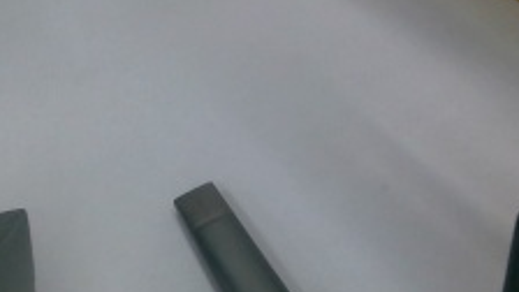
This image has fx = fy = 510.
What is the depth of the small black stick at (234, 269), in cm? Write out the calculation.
Real size ≈ 1.8 cm
Edge pixels: (213, 281), (263, 255)
Apparent size = √((263 − 213)² + (281 − 255)²) = 56 px
Distance from the camera = focal length × real size ÷ apparent size = 510 × 1.8 ÷ 56 = 16.4 cm
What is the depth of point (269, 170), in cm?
18.7
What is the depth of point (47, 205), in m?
0.190
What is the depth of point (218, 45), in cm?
23.0
